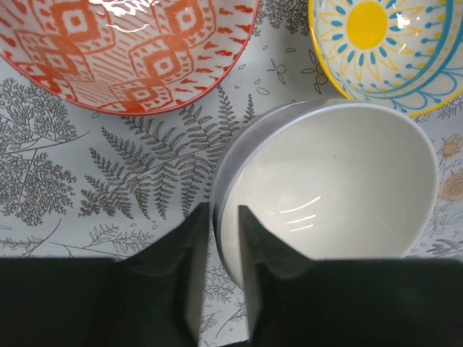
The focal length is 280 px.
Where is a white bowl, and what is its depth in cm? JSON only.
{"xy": [328, 177], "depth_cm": 18.8}
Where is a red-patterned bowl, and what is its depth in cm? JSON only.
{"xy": [116, 57], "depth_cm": 15.1}
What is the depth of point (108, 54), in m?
0.15
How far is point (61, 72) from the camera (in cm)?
12.3
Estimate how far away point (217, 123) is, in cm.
21.3
